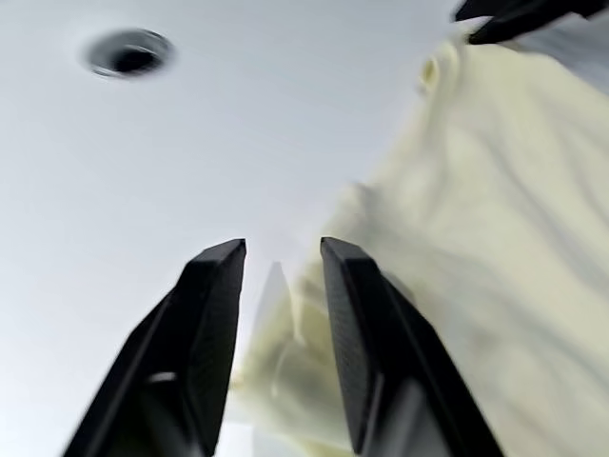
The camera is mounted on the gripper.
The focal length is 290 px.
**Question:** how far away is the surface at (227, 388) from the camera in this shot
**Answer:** Maybe 3.1 inches.

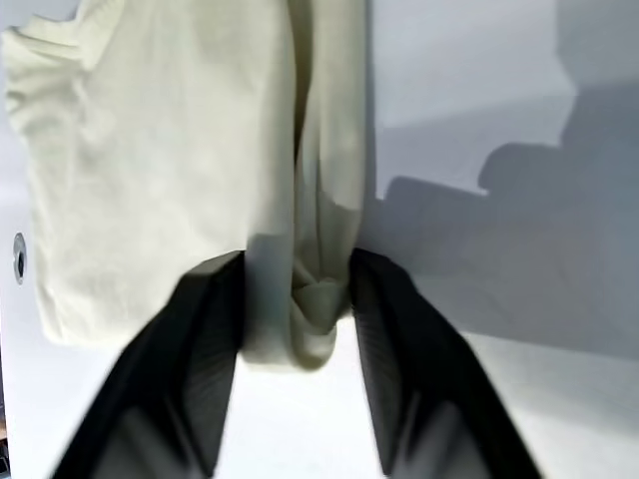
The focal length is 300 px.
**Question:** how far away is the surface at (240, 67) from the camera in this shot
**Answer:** Maybe 4.0 inches.

